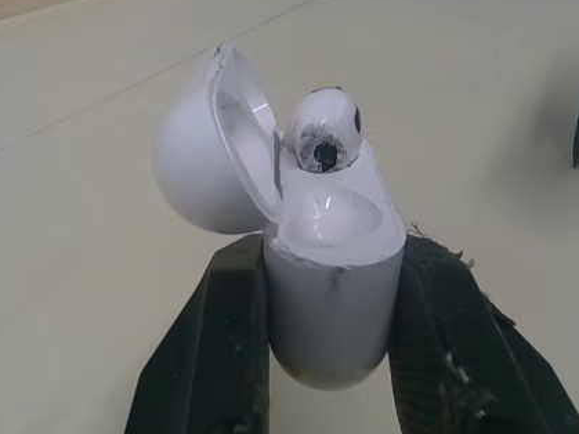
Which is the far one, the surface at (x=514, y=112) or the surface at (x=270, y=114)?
It's the surface at (x=514, y=112).
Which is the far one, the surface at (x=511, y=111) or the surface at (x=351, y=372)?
It's the surface at (x=511, y=111).
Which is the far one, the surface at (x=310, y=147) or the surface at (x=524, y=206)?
It's the surface at (x=524, y=206).
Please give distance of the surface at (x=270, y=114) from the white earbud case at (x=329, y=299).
Looks like 3.5 cm.
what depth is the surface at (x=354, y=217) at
The surface at (x=354, y=217) sits about 7.7 cm away.
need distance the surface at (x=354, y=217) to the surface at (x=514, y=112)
Estimated: 28.8 cm.
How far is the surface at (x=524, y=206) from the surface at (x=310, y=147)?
About 20.2 cm.
